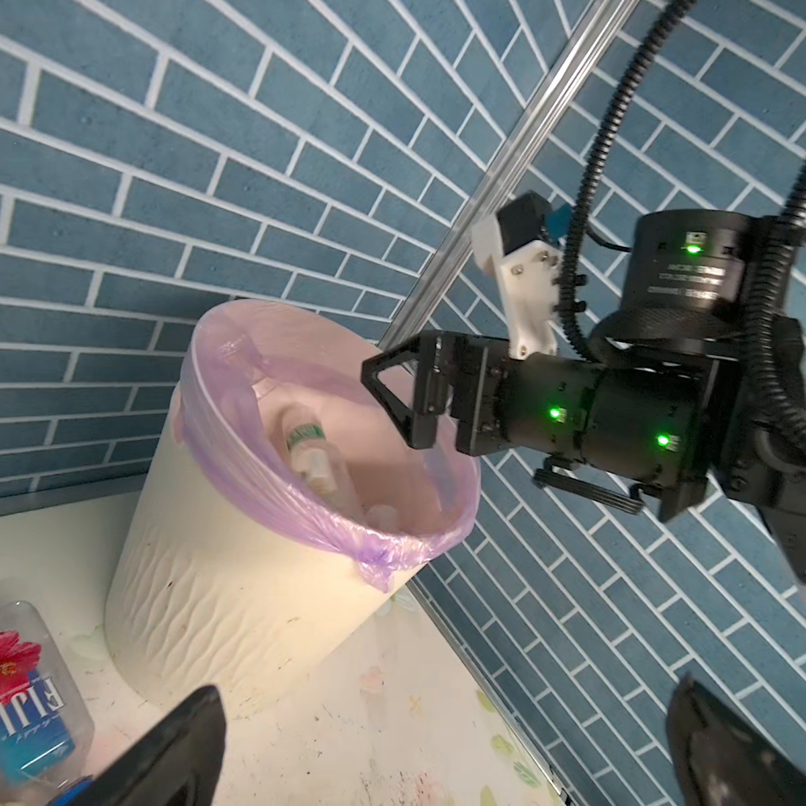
Estimate the distance from the fingertips to the cream ribbed bin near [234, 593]. I need it in m. Roughly is fine. Return JSON. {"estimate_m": 0.28}
